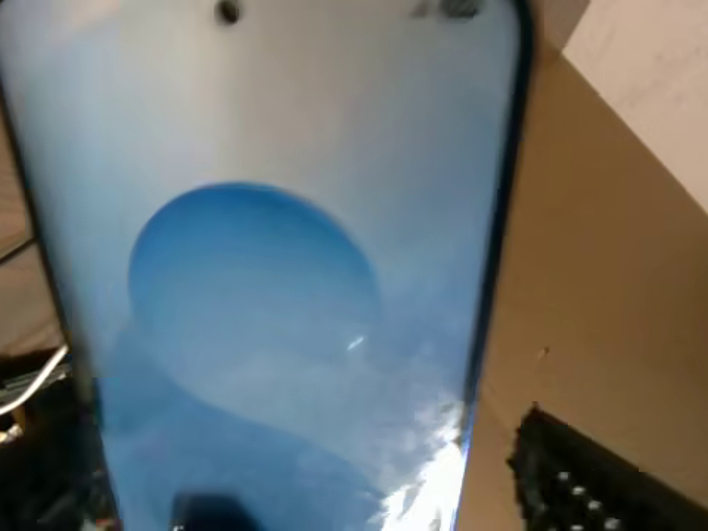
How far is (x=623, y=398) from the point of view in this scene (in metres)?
0.74

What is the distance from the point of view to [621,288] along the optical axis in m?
0.75

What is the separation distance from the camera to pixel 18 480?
6.6 centimetres

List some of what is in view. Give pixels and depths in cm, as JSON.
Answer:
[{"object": "screen", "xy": [264, 295], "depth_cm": 7.2}]

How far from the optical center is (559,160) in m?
0.77

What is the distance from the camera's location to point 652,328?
73.6 centimetres

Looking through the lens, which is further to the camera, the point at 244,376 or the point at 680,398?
the point at 680,398

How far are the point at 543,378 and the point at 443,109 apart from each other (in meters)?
0.78

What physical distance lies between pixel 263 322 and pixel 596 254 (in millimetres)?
781

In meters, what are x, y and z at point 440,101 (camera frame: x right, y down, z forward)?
(0.011, -0.021, 0.064)

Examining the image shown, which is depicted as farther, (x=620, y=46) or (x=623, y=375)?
(x=623, y=375)

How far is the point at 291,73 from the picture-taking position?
2.38 inches

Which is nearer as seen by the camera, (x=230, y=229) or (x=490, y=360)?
(x=230, y=229)

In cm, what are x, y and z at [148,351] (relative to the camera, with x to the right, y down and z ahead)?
(-3.3, 1.4, 7.4)

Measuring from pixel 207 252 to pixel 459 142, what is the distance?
39 millimetres

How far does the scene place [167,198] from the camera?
0.07m

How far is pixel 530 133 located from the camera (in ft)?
2.57

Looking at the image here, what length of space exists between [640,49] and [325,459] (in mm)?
713
